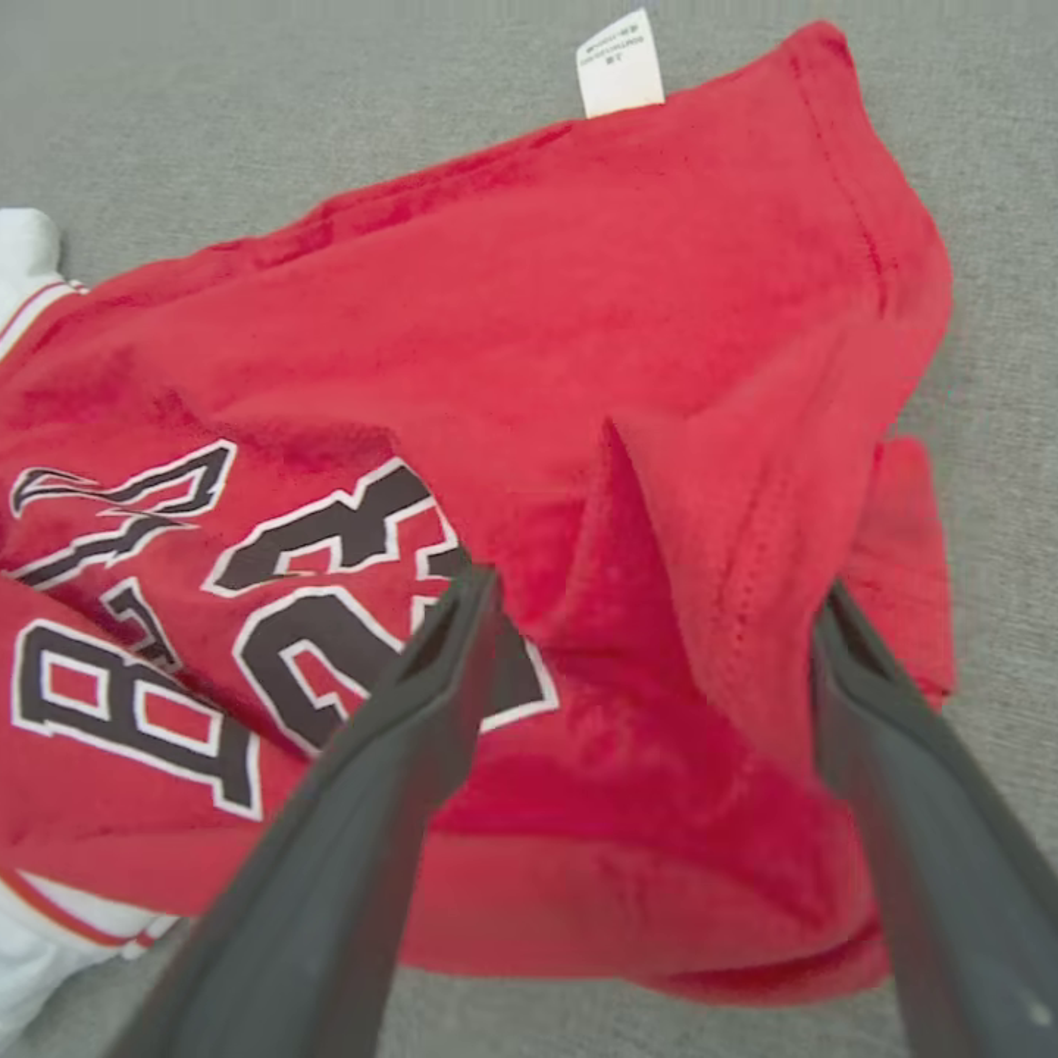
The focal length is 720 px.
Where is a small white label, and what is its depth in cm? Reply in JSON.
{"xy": [616, 60], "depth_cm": 23.2}
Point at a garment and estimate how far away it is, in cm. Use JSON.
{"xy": [87, 556], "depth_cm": 19.1}
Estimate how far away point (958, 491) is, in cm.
17.4
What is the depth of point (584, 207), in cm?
22.1
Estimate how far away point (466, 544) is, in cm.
17.5
